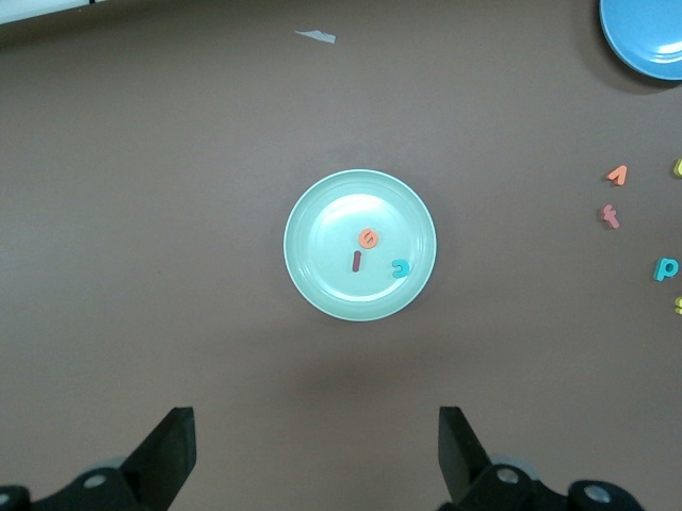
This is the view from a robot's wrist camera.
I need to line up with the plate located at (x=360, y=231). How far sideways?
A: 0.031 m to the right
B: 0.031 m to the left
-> A
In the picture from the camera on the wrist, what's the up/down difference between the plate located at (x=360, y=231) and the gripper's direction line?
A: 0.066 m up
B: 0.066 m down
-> A
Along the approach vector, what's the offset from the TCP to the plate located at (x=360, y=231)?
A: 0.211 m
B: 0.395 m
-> B
